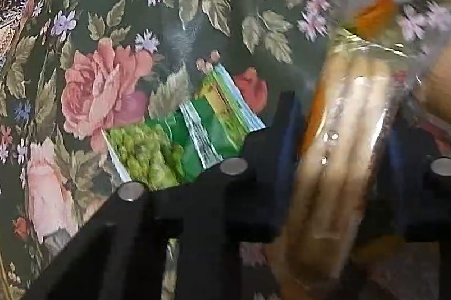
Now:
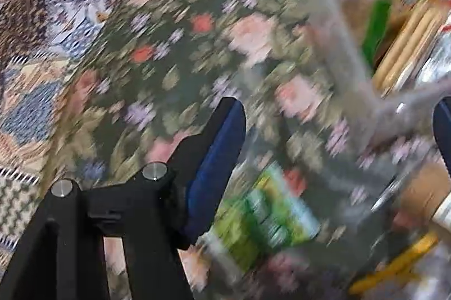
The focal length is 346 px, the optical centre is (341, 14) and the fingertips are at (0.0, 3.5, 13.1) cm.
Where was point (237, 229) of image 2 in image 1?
[163, 164]
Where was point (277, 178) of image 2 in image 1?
[227, 83]
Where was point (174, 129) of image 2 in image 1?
[99, 33]
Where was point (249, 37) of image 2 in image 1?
out of view
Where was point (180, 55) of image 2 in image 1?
out of view
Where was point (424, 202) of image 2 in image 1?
out of view
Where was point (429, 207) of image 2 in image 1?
out of view
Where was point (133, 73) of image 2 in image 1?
out of view
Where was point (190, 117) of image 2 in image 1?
[118, 14]
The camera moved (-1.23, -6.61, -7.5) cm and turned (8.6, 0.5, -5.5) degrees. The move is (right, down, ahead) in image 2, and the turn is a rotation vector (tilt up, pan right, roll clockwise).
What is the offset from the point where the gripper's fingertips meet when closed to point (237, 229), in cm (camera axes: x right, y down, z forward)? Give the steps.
In image 1: (163, 164)
Lens distortion: large, but it mostly cancels out here
Corrected for the turn = (163, 164) rotated by (-8.6, -0.5, 5.5) degrees = (128, 211)
Parallax in x = 128 − 237 = -109 px
Pixels from centre = 128 − 341 = -213 px
Depth = (focal length × move right − pixels from centre × move ahead) ÷ parallax = (346 × (-1.23) − (-213) × (-7.5)) ÷ (-109) = (-425.58 − 1597.5) ÷ (-109) = -2023.08 ÷ (-109) = 18.6 cm
Right of the camera ≈ -6.8 cm
Down from the camera ≈ 14.1 cm
Offset = (right, down, depth) − fingertips = (-6.8, 14.1, 18.6) − (0.0, 3.5, 13.1) = (-6.8, 10.6, 5.5) cm
Would closing now pinch that exact spot? no
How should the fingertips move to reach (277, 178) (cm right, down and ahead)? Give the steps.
In image 1: (227, 83)
Lens distortion: large, but it mostly cancels out here
Corrected for the turn = (227, 83) rotated by (-8.6, -0.5, 5.5) degrees = (210, 127)
Parallax in x = 210 − 277 = -67 px
Pixels from centre = 210 − 341 = -131 px
Depth = (focal length × move right − pixels from centre × move ahead) ÷ parallax = (346 × (-1.23) − (-131) × (-7.5)) ÷ (-67) = (-425.58 − 982.5) ÷ (-67) = -1408.08 ÷ (-67) = 21.0 cm
Right of the camera ≈ -4.3 cm
Down from the camera ≈ 11.0 cm
Offset = (right, down, depth) − fingertips = (-4.3, 11.0, 21.0) − (0.0, 3.5, 13.1) = (-4.3, 7.5, 7.9) cm
Would closing now pinch that exact spot? no
